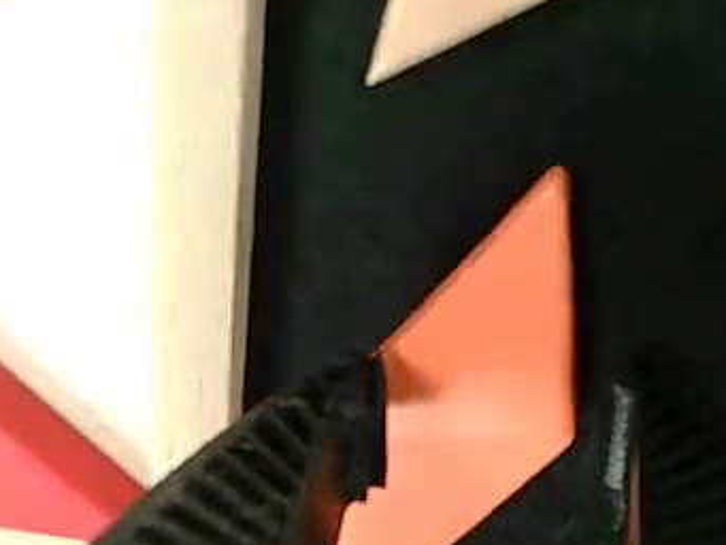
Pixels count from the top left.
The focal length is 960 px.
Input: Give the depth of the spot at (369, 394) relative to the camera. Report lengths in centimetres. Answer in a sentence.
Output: The scene depth at the spot at (369, 394) is 11.9 cm.
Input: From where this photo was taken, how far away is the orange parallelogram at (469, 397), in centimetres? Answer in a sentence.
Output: The orange parallelogram at (469, 397) has a depth from the camera of 12.5 cm.
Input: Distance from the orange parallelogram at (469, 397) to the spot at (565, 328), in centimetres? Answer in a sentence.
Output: From the spot at (565, 328) to the orange parallelogram at (469, 397) it is 1.7 cm.
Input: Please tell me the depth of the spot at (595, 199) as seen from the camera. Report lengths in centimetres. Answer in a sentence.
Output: The distance between the lens and the spot at (595, 199) is 11.6 cm.
